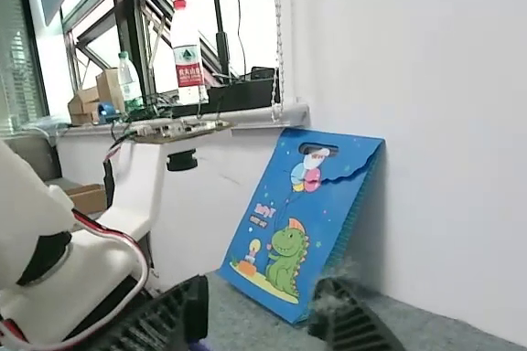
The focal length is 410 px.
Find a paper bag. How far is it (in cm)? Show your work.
Location: (307, 225)
Endpoints: (260, 303), (337, 135)
Size in pixels = √((337 - 260)² + (303 - 135)²) = 185 px
Actual size ≈ 25.9 cm
Depth = focal length × actual size / size in pixels = 410 × 25.9 / 185 = 57.4 cm
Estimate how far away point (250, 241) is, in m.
0.631
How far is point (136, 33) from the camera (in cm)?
135.2
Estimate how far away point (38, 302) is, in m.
0.146
